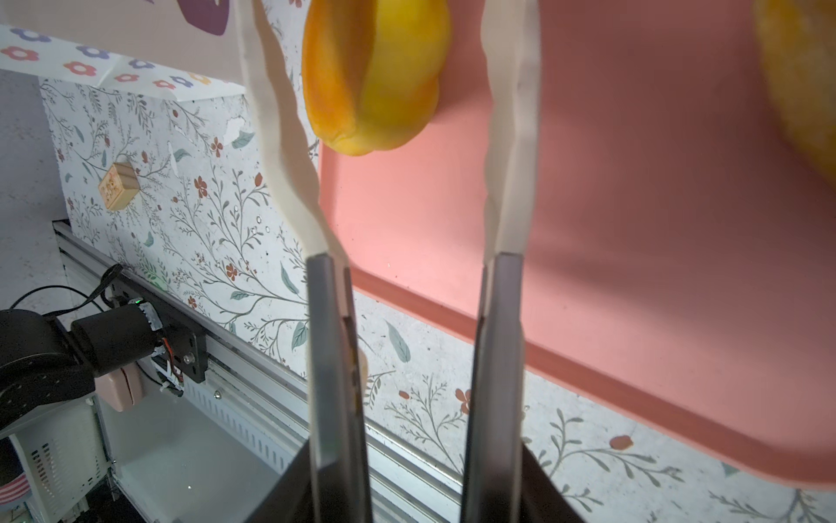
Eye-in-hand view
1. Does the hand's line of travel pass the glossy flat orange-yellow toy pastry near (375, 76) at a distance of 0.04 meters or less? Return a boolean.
false
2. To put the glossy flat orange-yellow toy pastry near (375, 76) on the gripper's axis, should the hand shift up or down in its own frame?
up
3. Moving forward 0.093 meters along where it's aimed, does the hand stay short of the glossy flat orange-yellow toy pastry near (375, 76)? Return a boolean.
false
